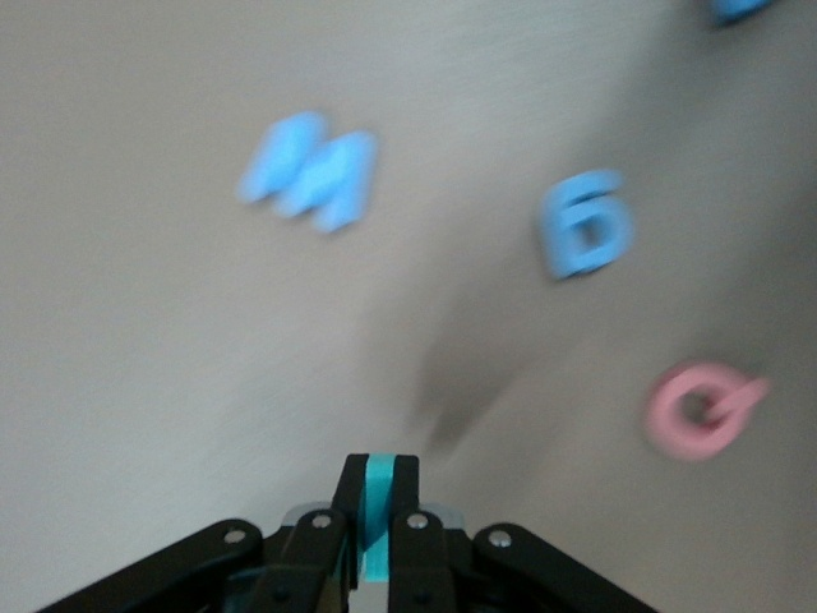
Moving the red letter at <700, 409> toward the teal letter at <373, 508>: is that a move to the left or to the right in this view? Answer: left
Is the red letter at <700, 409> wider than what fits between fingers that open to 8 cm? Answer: nope
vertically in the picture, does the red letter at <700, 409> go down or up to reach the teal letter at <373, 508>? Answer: down
